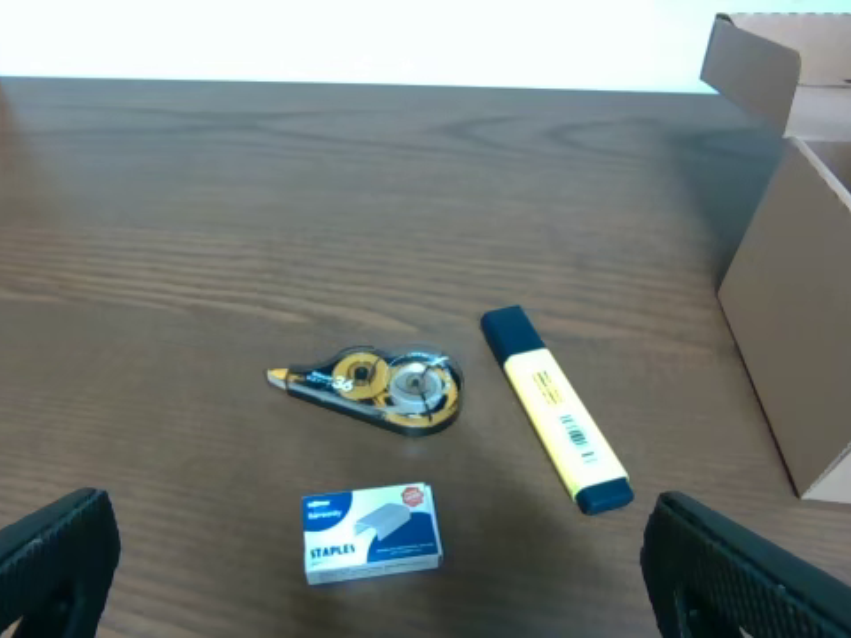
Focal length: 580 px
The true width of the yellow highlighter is 24 millimeters.
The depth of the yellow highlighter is 243 millimeters.
